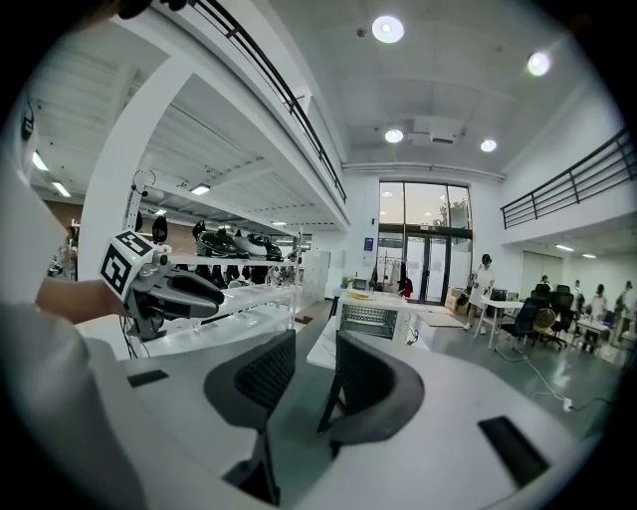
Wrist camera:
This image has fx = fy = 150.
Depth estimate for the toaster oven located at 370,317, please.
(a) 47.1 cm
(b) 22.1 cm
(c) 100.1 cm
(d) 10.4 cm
c
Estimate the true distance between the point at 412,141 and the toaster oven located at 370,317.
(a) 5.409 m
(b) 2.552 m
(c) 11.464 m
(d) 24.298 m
a
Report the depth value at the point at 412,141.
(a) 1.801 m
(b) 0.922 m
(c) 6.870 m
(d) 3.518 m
d
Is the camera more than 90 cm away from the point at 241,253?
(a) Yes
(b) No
a
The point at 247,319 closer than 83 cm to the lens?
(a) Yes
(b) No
b
